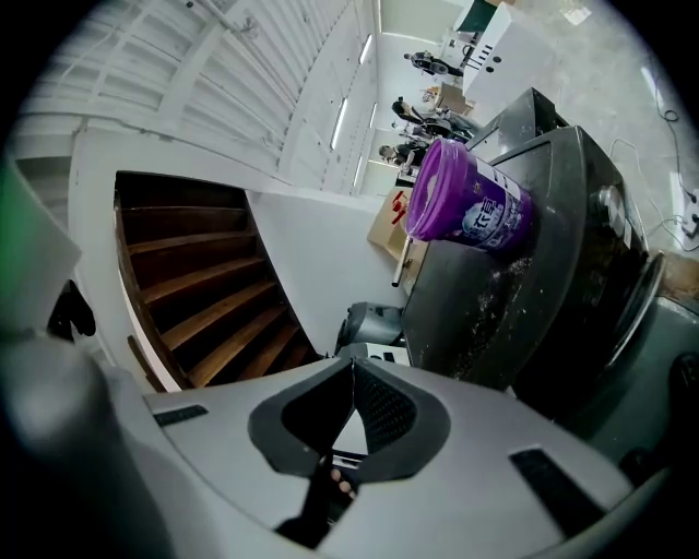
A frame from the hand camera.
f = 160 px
<question>Depth estimate for the spot at pixel (494, 360), please. (Unit: m) Answer in JSON.</question>
<answer>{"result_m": 0.183}</answer>
<question>What depth does the camera see the tub at (471, 207) at? (Unit: m) Answer in JSON.</question>
<answer>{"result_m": 0.173}</answer>
<question>how far behind the spot at pixel (457, 180), depth-wise, is the spot at pixel (462, 284)? (Unit: m) Answer in JSON.</question>
<answer>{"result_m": 0.171}</answer>
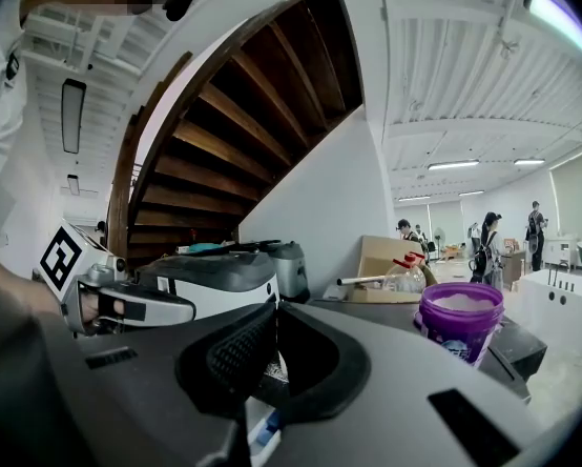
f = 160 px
<question>Depth estimate for the white wall at (326, 201), please. (Unit: m) Answer in JSON.</question>
<answer>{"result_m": 1.609}</answer>
<question>What depth does the camera see the spot at pixel (305, 159) at? (Unit: m) Answer in JSON.</question>
<answer>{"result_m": 1.647}</answer>
<question>how far behind the spot at pixel (228, 145), depth-wise, is the spot at pixel (403, 212)? (Unit: m) Answer in JSON.</question>
<answer>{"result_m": 3.747}</answer>
